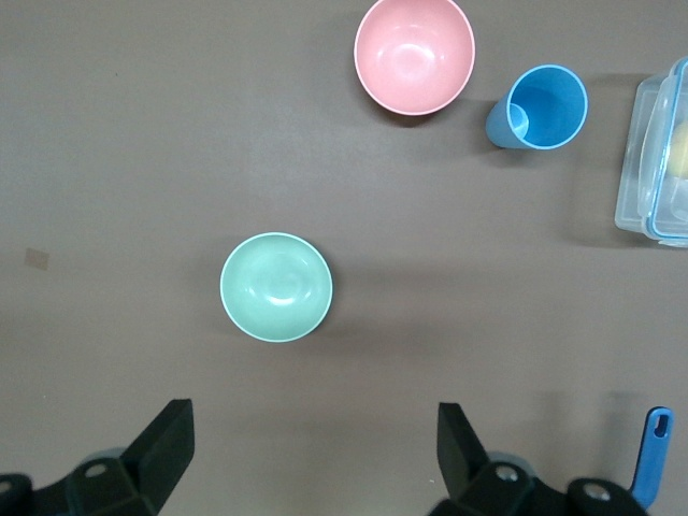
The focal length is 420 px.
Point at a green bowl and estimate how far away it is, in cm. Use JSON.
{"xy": [275, 278], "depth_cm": 54.6}
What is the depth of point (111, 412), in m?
0.577
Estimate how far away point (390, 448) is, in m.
0.588
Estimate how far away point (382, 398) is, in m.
0.577
